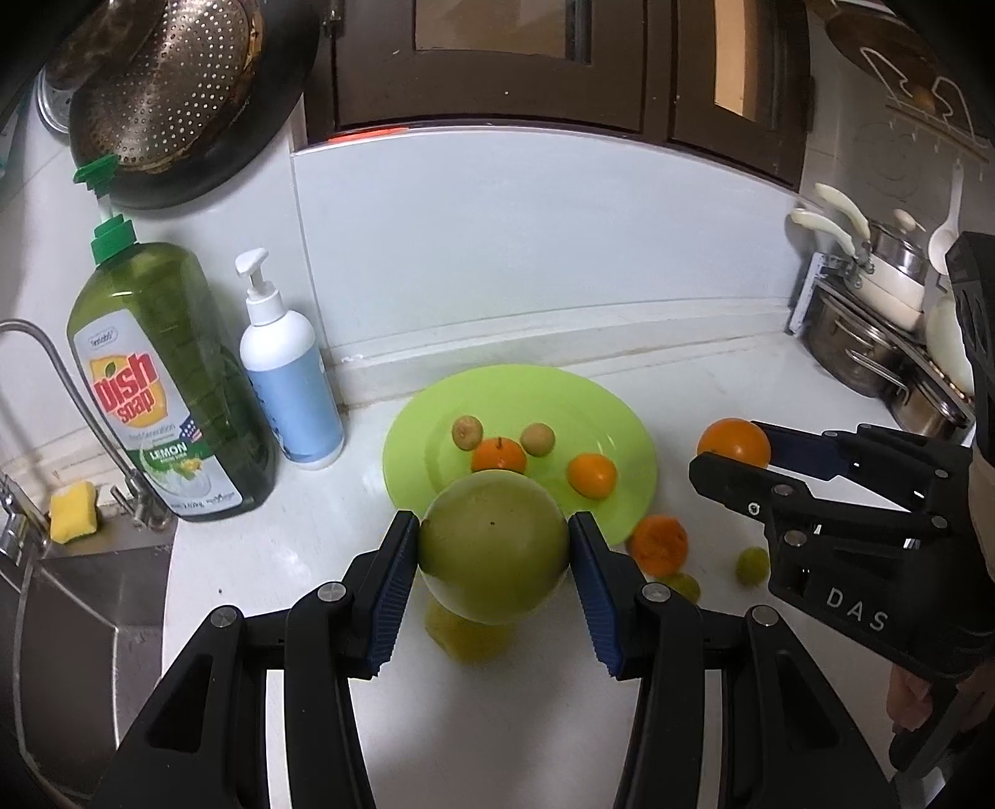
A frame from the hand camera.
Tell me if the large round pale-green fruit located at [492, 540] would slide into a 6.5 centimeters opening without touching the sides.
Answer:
Yes.
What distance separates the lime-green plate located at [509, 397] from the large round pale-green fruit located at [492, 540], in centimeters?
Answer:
27.0 centimeters.
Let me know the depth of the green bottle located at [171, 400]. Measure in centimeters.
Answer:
17.9 centimeters.
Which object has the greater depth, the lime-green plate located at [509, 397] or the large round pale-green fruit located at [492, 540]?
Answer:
The lime-green plate.
